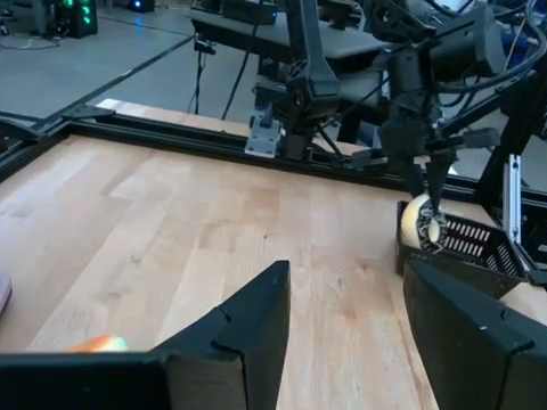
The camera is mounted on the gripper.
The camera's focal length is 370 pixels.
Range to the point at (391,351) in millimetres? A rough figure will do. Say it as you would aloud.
Three hundred forty-eight millimetres.
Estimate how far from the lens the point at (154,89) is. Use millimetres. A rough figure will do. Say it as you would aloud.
Three thousand two hundred seventy-seven millimetres.
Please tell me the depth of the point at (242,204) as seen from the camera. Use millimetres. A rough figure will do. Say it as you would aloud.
Five hundred twenty-eight millimetres.
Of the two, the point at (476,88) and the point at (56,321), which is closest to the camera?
The point at (56,321).
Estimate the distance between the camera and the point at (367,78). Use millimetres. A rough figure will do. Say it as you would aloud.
Nine hundred ninety-seven millimetres.
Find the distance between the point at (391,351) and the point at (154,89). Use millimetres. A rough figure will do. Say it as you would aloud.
Three thousand three hundred thirty-five millimetres.
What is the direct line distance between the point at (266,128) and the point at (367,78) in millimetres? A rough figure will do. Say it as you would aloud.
Four hundred forty-four millimetres.
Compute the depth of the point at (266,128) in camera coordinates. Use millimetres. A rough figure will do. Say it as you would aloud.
Seven hundred eleven millimetres.
